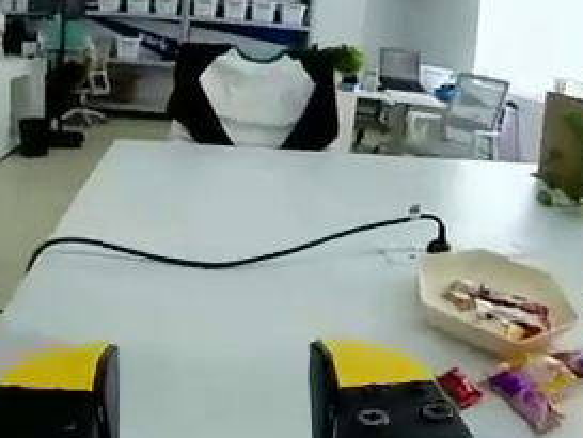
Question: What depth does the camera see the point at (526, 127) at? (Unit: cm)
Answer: 312.2

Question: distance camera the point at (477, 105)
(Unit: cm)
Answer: 272.1

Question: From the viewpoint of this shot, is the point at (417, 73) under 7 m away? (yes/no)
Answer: Yes.

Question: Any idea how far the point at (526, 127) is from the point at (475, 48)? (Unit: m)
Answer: 1.208

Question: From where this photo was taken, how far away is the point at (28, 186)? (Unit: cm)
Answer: 252.9

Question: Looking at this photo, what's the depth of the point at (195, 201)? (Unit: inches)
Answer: 28.1

